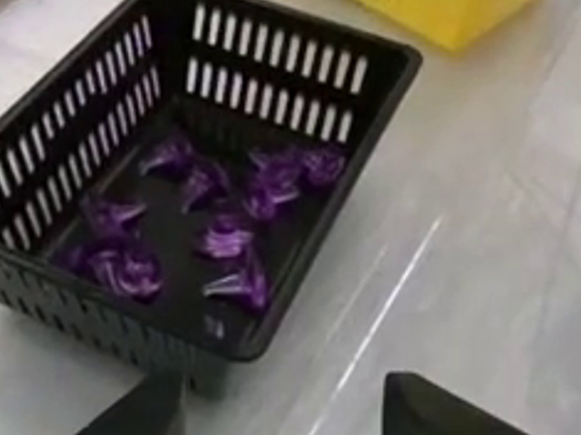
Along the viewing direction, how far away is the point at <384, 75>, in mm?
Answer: 309 mm.
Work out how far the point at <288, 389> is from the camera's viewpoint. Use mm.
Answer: 261 mm.
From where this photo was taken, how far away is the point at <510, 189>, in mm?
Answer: 341 mm.
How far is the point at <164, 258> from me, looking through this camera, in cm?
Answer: 28.9 cm.
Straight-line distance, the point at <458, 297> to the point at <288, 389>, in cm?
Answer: 7.6 cm.
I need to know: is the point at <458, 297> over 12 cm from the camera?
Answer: Yep.
